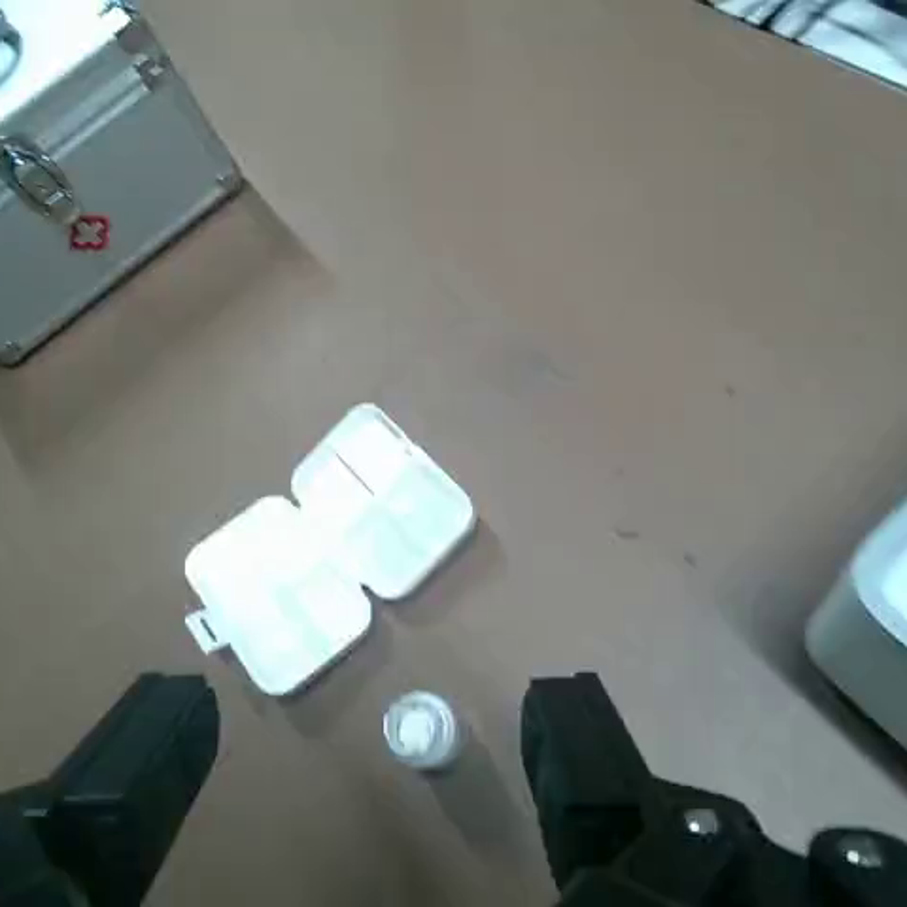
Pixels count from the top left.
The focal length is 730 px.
Can you confirm whether the little medicine bottle is wider than 92 millimetres?
Options: No | Yes
No
Image-space vertical direction of the little medicine bottle relative to the medicine box near <327, 547>: up or down?
Options: down | up
down
